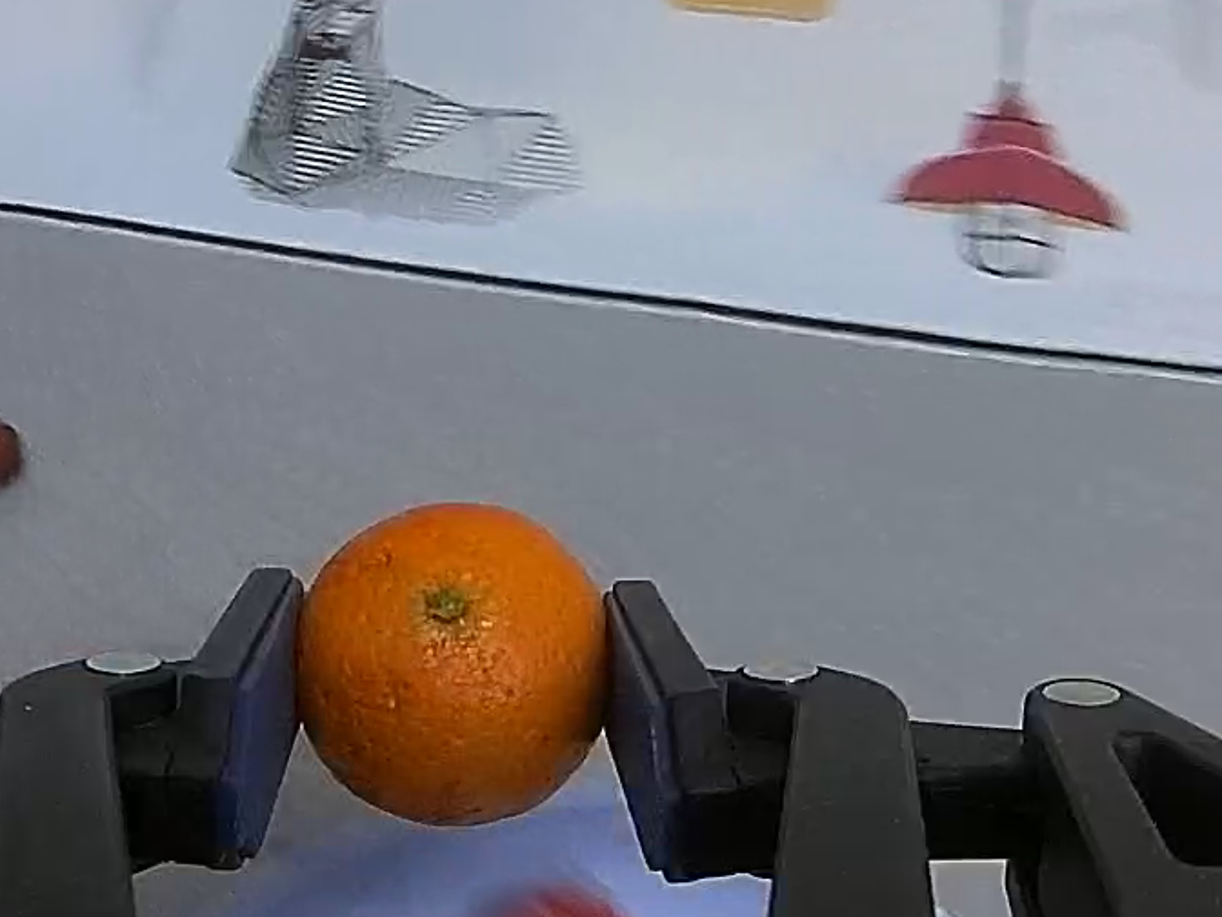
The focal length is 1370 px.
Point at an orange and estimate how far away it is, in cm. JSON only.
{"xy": [451, 643], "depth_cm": 12.8}
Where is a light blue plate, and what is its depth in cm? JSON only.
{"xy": [380, 905], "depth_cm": 26.8}
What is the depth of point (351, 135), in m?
0.49
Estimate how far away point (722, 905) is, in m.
0.27
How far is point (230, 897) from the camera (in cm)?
28.3
